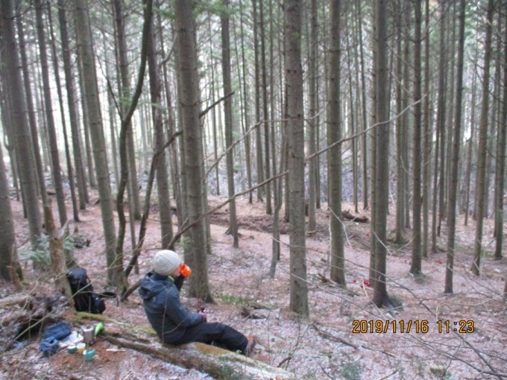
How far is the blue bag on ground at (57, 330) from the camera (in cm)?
382.6
